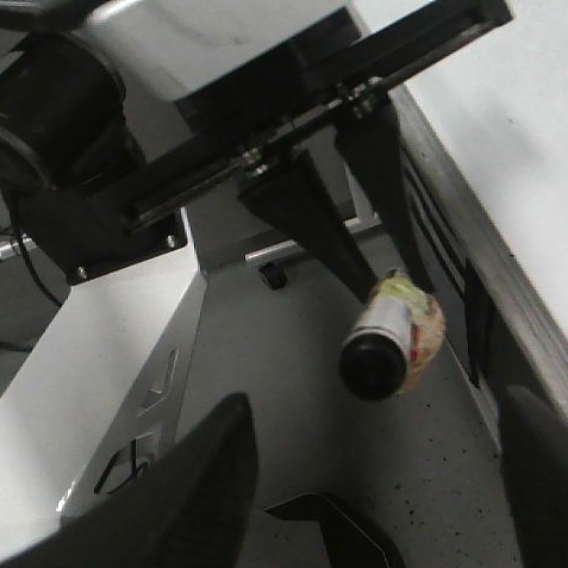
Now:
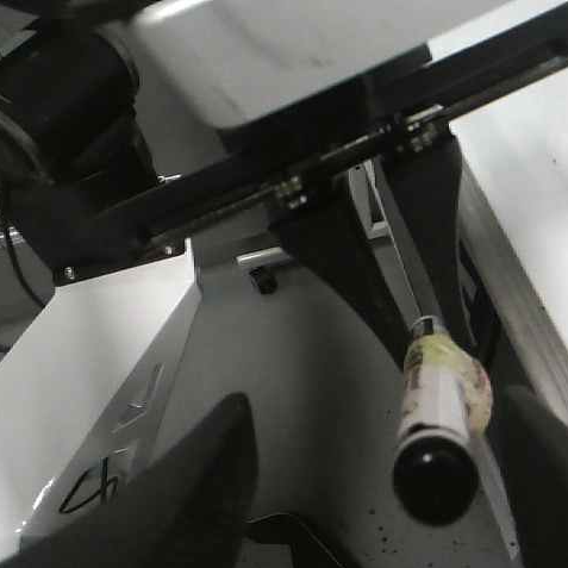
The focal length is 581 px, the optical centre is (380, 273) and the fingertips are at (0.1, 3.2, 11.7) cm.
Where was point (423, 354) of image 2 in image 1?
[379, 290]
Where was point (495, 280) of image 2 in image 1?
[468, 235]
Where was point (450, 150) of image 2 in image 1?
[386, 112]
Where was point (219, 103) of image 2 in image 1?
[164, 80]
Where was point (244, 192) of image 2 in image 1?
[215, 168]
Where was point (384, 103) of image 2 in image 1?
[320, 76]
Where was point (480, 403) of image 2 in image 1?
[430, 326]
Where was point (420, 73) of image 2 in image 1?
[352, 47]
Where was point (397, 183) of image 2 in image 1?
[345, 148]
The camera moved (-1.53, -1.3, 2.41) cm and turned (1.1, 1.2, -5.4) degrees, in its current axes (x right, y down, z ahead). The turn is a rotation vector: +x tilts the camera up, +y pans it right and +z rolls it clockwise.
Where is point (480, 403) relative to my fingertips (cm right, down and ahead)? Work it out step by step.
Match in image 1: (430, 326)
Lens distortion: small
Without the rotation = (430, 326) rotated by (-1.1, -1.2, 5.4) degrees = (412, 341)
Shift in x = 412 − 480 = -68 px
Pixels from centre = 412 − 380 = 32 px
Depth = (focal length × move right − pixels from centre × move ahead) / shift = (581 × (-1.53) − 32 × 2.41) / (-68) = (-888.93 − 77.12) / (-68) = -966.05 / (-68) = 14.2 cm
Right of the camera = (x − centre x) × depth / focal length = (480 − 380) × 14.2 / 581 = 2.4 cm
Down from the camera = (y − centre y) × depth / focal length = (403 − 273) × 14.2 / 581 = 3.2 cm
Offset = (right, down, depth) − fingertips = (2.4, 3.2, 14.2) − (0.1, 3.2, 11.7) = (2.3, 0.0, 2.5) cm
Between the fingers? no
